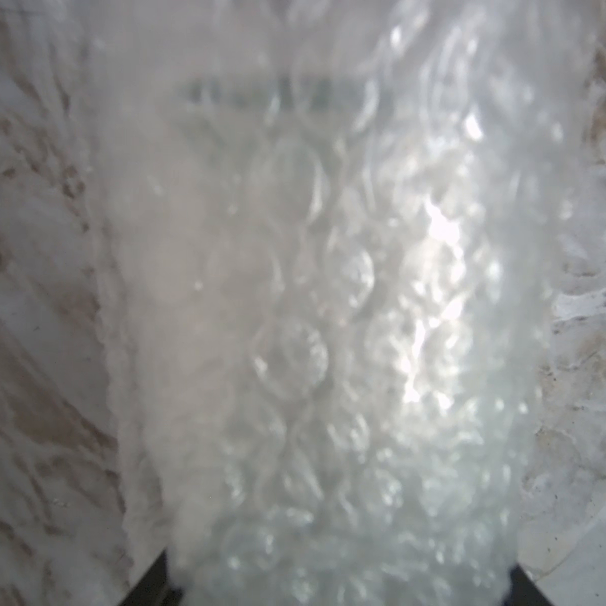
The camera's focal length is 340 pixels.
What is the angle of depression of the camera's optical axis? ~79 degrees
